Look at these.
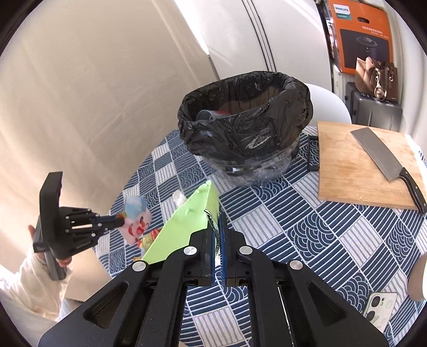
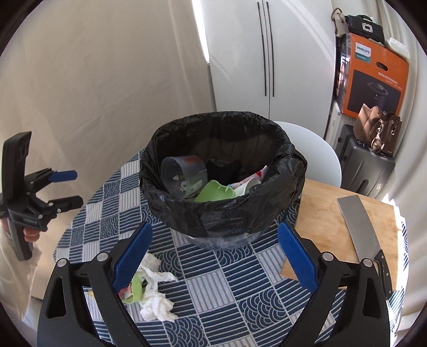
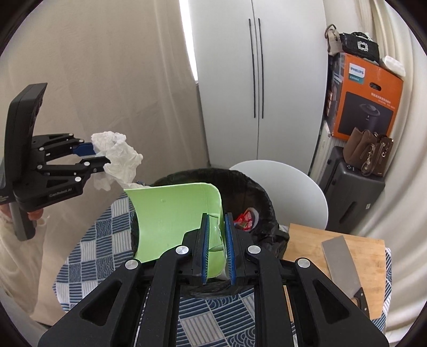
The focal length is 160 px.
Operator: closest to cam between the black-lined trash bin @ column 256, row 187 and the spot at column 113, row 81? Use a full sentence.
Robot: The black-lined trash bin @ column 256, row 187 and the spot at column 113, row 81 differ in depth, and the closer of them is the black-lined trash bin @ column 256, row 187.
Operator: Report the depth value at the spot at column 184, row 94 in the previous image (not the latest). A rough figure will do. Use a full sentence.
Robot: Along the camera's viewing axis, the spot at column 184, row 94 in the previous image (not the latest) is 1034 millimeters out.
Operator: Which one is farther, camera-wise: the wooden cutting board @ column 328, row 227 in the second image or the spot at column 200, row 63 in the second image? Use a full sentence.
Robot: Of the wooden cutting board @ column 328, row 227 in the second image and the spot at column 200, row 63 in the second image, the camera is farther from the spot at column 200, row 63 in the second image.
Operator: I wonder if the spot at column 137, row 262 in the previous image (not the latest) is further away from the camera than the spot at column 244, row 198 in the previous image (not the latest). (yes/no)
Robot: no
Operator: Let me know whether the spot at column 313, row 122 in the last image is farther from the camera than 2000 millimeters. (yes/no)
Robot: no
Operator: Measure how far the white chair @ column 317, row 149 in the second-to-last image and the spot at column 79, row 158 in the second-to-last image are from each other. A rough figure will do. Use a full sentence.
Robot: The estimated distance from the spot at column 79, row 158 in the second-to-last image to the white chair @ column 317, row 149 in the second-to-last image is 905 millimeters.
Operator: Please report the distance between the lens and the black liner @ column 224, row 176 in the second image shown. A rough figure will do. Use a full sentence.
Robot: The black liner @ column 224, row 176 in the second image shown is at a depth of 351 millimeters.
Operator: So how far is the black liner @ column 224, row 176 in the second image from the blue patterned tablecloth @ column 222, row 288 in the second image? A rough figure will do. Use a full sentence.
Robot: A straight line from the black liner @ column 224, row 176 in the second image to the blue patterned tablecloth @ column 222, row 288 in the second image would be 229 millimeters long.
